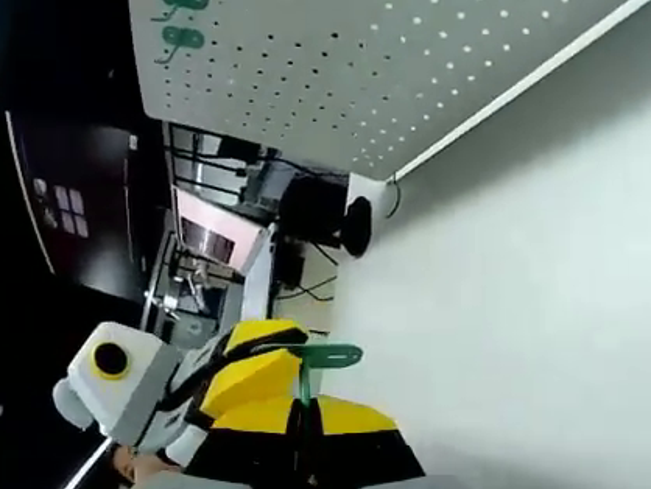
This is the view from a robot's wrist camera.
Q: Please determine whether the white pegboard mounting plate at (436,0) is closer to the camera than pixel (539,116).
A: yes
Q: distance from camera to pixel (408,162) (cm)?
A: 42.5 cm
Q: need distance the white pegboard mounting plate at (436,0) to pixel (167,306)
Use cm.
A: 590.2 cm
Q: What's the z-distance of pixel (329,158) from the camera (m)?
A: 0.449 m
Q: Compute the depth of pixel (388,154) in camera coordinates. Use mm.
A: 418 mm
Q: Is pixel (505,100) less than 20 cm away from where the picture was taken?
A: no
